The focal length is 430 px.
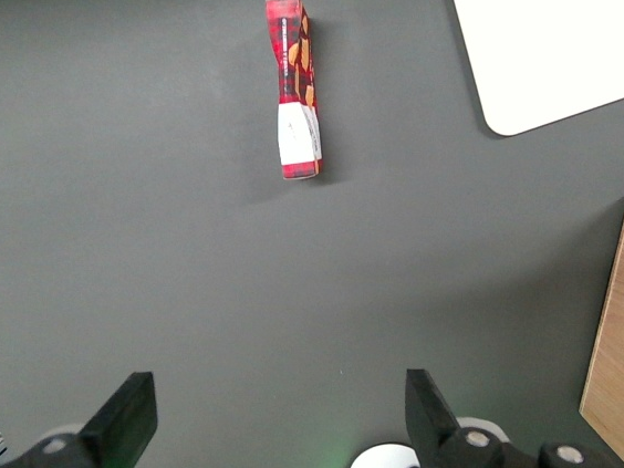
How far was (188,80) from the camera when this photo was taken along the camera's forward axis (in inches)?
24.33

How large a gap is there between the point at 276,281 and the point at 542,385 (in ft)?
1.498

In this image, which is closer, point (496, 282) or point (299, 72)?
point (299, 72)

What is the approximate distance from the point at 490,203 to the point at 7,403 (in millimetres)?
888

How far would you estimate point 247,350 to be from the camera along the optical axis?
2.306 feet

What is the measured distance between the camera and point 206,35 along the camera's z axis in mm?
605

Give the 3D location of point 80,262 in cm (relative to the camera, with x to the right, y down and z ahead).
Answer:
(-37.6, 4.7, 68.9)

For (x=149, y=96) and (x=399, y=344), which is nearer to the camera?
(x=149, y=96)

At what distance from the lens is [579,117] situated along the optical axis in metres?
0.596

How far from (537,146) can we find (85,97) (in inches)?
25.98

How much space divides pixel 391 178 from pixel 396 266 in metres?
0.133

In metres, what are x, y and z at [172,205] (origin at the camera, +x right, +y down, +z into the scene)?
(-0.216, -0.044, 0.658)

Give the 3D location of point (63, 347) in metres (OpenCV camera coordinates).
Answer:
(-0.425, 0.195, 0.725)

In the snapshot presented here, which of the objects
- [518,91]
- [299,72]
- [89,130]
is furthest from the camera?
[89,130]

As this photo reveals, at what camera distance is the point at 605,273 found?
638 mm

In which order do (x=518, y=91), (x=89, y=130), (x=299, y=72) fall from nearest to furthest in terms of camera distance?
(x=299, y=72)
(x=518, y=91)
(x=89, y=130)

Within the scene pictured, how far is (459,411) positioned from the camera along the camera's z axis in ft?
2.303

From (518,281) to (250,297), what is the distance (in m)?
0.412

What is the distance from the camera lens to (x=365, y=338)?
68.4 cm

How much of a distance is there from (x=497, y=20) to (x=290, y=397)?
64.4 centimetres

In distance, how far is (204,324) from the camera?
2.290 ft

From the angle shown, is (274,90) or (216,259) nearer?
(274,90)

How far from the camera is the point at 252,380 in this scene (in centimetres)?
71.4
